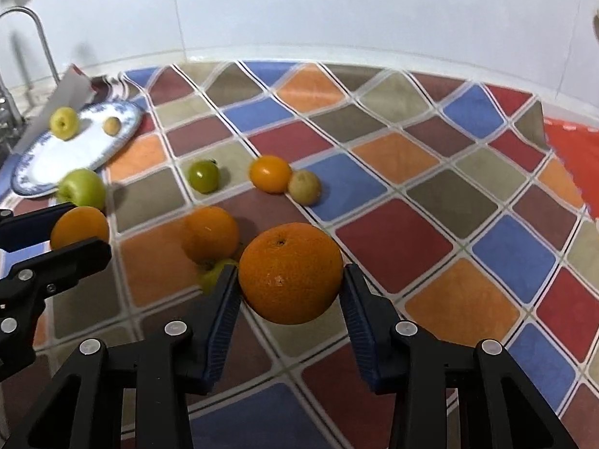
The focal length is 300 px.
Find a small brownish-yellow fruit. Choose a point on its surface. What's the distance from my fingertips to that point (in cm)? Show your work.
Where the fingertips would meet: pixel (292, 273), depth ≈ 12.9 cm
Small brownish-yellow fruit: pixel (303, 184), depth ≈ 22.3 cm
Ahead = object depth - fingertip depth = 22.3 - 12.9 = 9.4 cm
Right of the fingertips ≈ 0.9 cm
Down from the fingertips ≈ -4.1 cm
Straight-line distance = sqrt(ahead^2 + right^2 + down^2) = sqrt(9.4^2 + 0.9^2 + (-4.1)^2) = 10.3 cm
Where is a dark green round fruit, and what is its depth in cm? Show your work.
Position in the image: (203, 174)
Edges: (203, 160), (203, 193)
Size in the image = 193 - 160 = 33 px
Real size ≈ 2.8 cm
Distance = focal length * real size / size in the image = 300 * 2.8 / 33 = 25.5 cm
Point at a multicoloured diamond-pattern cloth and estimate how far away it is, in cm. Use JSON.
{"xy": [449, 195], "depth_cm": 23.6}
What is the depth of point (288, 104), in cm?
36.1
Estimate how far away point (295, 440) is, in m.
0.12
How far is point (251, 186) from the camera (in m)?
0.26
